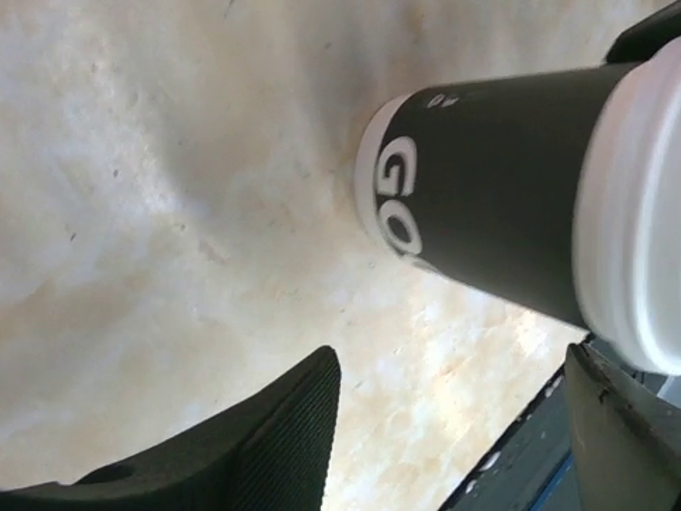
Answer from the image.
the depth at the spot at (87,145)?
15.8 cm
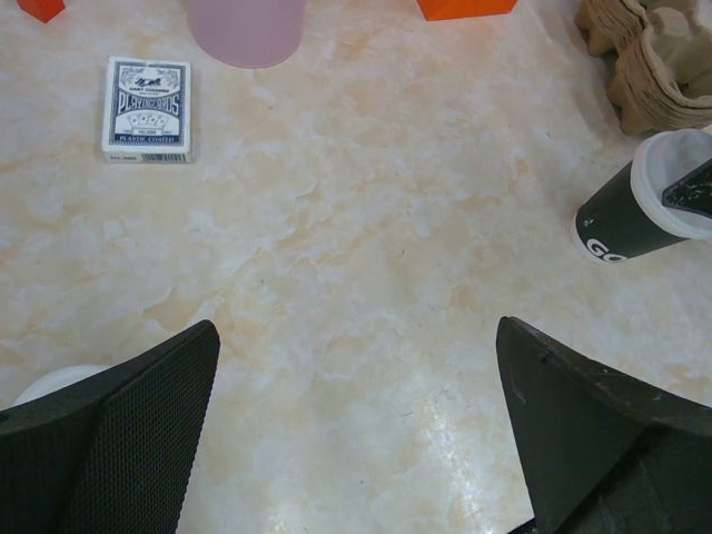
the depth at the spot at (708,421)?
7.0 cm
